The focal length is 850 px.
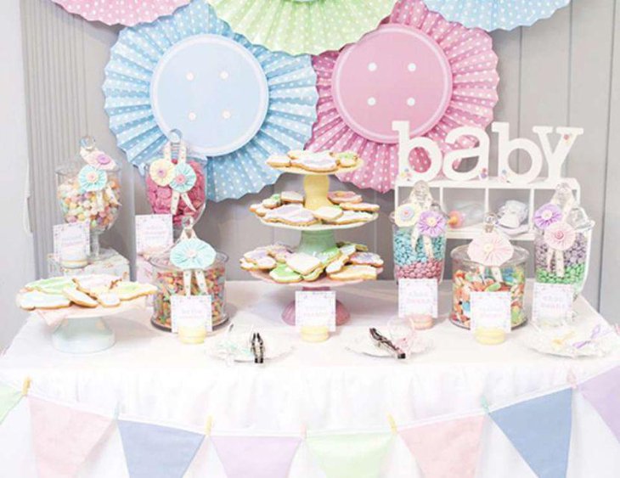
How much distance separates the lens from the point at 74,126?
2.00 meters

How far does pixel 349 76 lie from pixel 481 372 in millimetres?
801

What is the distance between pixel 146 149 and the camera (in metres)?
2.01

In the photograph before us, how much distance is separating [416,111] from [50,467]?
3.67ft

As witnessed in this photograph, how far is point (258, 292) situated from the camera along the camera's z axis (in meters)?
1.99

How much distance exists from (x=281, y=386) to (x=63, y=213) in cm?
73

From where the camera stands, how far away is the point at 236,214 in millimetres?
2094

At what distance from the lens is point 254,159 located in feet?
6.64

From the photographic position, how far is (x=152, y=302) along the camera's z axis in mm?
1843

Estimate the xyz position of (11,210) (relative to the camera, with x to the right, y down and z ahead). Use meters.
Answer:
(-0.72, -0.07, 2.06)

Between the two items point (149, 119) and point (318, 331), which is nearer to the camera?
point (318, 331)

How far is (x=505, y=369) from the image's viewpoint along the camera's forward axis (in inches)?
60.0

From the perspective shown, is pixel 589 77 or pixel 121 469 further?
pixel 589 77

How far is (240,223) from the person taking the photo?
210cm

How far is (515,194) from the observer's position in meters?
1.99

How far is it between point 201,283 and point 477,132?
68 centimetres

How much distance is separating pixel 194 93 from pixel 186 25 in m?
0.16

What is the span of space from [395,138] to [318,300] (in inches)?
21.2

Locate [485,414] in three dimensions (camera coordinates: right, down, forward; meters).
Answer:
(0.30, 0.30, 1.47)

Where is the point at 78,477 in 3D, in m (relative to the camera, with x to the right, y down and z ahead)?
(-0.40, 0.41, 1.48)

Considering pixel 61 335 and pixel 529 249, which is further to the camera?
pixel 529 249
